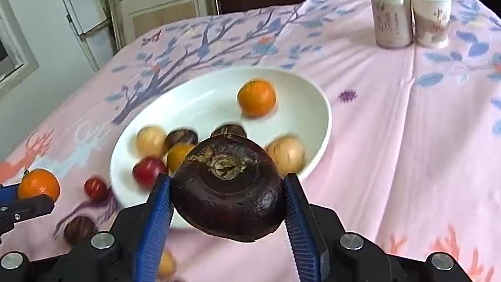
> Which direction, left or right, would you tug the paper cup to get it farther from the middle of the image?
Right.
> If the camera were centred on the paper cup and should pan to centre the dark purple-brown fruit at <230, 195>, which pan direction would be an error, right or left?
Right.
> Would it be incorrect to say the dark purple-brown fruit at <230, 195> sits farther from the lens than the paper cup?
Yes.
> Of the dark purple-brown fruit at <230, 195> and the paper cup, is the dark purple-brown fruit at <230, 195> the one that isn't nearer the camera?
No.
